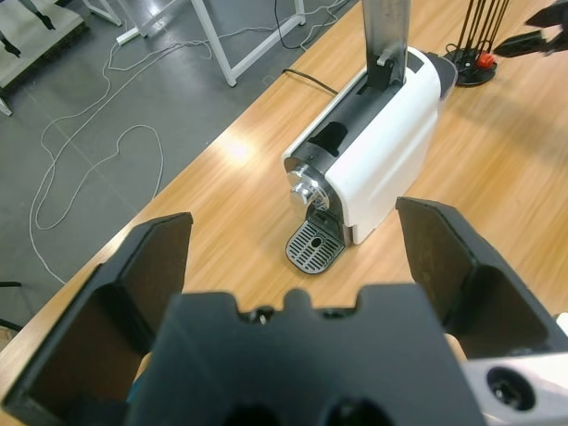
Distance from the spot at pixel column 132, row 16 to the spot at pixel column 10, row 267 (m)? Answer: 2.226 m
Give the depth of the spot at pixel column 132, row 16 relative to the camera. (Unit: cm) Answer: Looks like 252.4 cm.
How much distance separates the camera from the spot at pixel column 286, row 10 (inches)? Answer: I'd estimate 86.2 in.
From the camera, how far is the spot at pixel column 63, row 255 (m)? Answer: Estimated at 1.630 m.
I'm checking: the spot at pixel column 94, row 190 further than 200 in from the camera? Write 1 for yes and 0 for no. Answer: 0
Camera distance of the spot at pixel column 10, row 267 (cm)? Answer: I'd say 169.2 cm.
